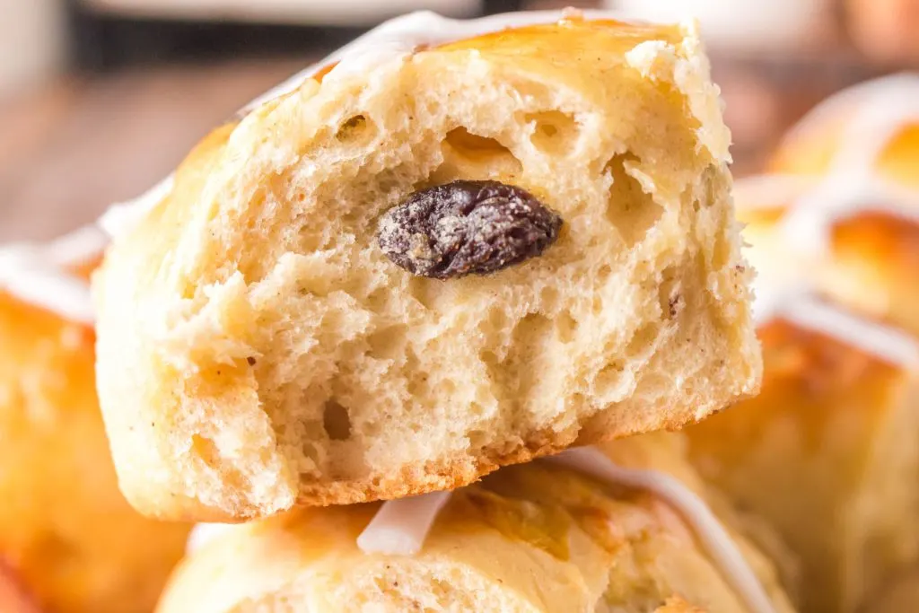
The overall length of the torn hot cross bun half at 430,271 works out to 6 centimeters.
